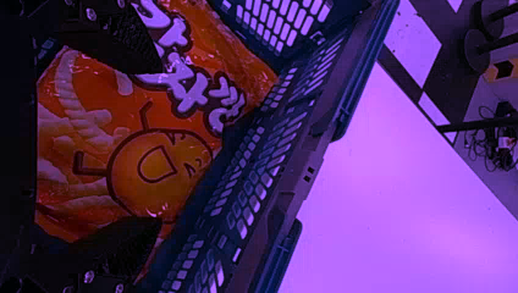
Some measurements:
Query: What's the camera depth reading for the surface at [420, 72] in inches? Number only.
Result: 64.9
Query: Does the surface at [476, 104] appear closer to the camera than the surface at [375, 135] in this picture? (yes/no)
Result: No
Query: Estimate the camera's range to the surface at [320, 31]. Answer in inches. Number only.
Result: 9.7
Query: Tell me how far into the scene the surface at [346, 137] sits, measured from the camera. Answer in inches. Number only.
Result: 14.2
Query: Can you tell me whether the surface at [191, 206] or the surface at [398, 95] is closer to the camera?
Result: surface at [191, 206]
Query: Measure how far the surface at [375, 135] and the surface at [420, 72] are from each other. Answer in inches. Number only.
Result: 62.3
